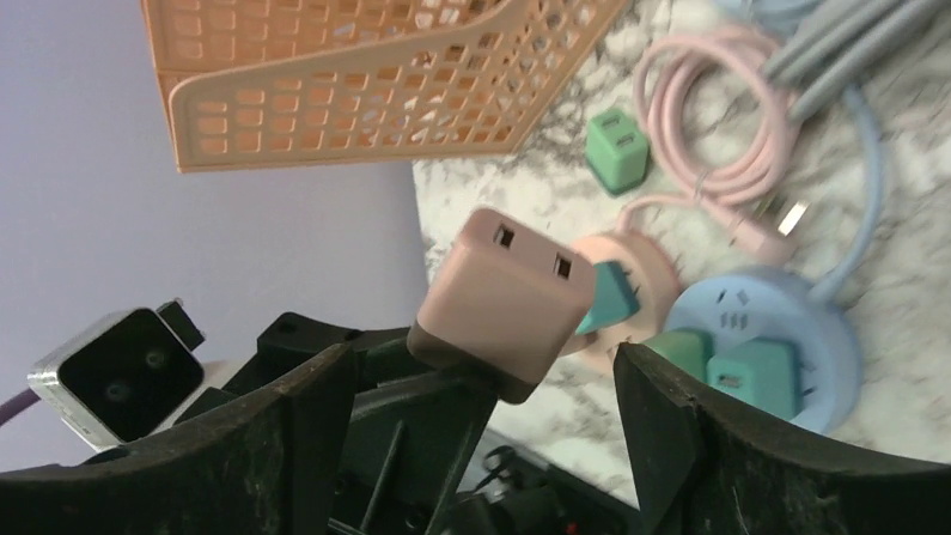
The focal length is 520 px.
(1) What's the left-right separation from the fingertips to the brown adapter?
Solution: 0.005 m to the right.
